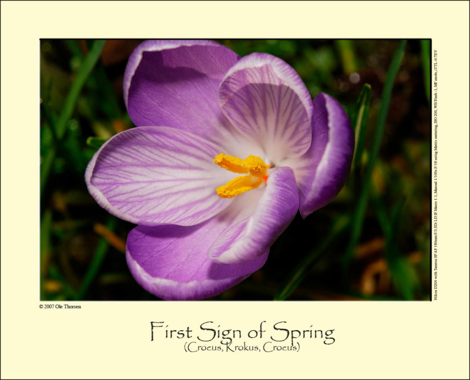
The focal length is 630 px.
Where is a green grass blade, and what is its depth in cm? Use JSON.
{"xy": [374, 154], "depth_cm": 14.7}
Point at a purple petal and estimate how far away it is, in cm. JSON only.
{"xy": [158, 177], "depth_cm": 13.3}
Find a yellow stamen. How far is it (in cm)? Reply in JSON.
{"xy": [243, 168], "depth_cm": 13.1}
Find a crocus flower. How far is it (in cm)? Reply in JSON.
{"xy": [214, 162], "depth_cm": 13.3}
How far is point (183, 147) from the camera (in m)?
0.133
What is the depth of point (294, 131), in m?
0.126
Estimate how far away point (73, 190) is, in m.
0.172
